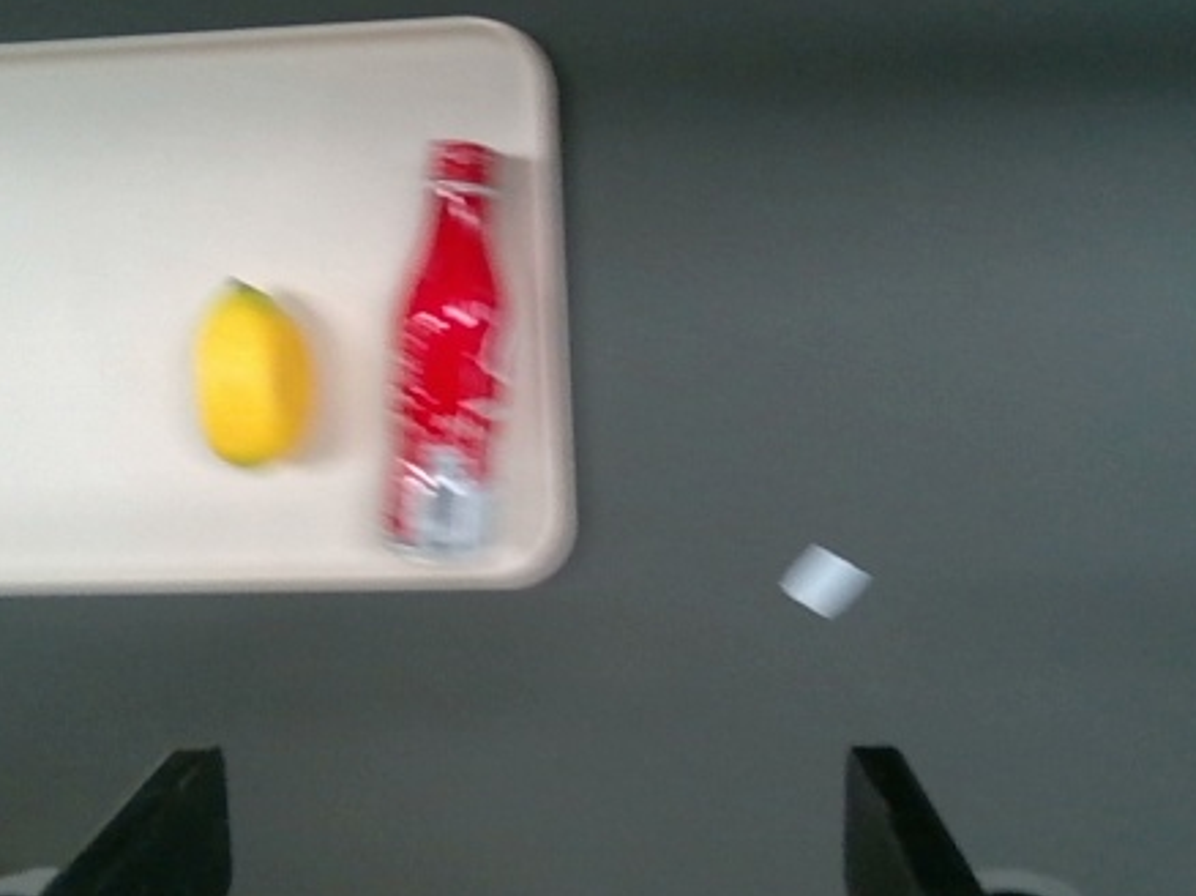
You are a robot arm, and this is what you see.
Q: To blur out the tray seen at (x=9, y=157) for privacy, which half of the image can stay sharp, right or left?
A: right
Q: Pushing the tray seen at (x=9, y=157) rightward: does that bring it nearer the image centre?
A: yes
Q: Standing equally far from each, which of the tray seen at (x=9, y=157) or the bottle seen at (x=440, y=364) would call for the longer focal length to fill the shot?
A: the bottle
